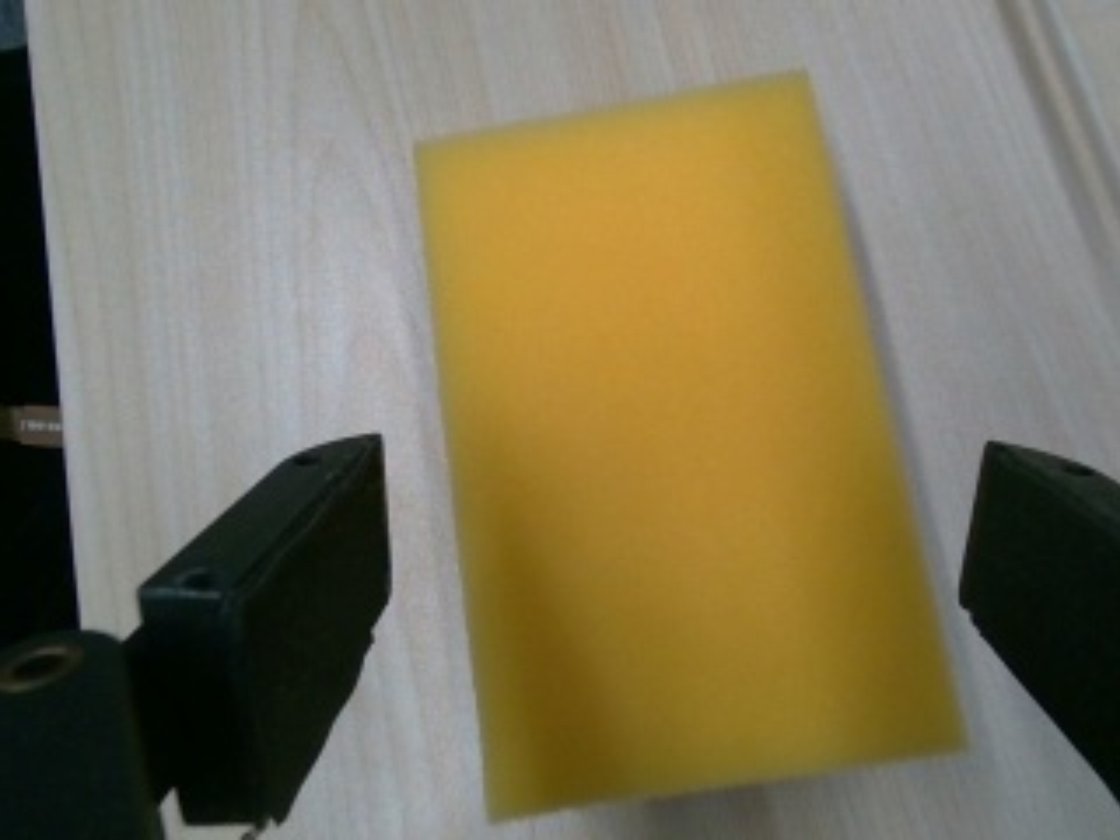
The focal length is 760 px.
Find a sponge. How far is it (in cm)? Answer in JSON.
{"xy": [708, 638], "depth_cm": 10.9}
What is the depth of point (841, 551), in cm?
11.0
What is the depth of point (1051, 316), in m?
0.149
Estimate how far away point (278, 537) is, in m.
0.071
